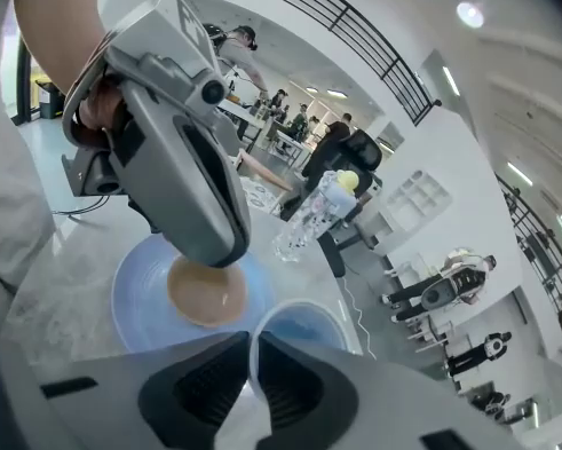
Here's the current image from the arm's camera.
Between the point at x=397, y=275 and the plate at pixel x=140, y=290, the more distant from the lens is the point at x=397, y=275.
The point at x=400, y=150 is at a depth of 3.98 m.
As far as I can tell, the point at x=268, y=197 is 1.34 m from the camera.
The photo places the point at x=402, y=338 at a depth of 2.01 m.
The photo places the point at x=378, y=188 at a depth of 4.04 m.
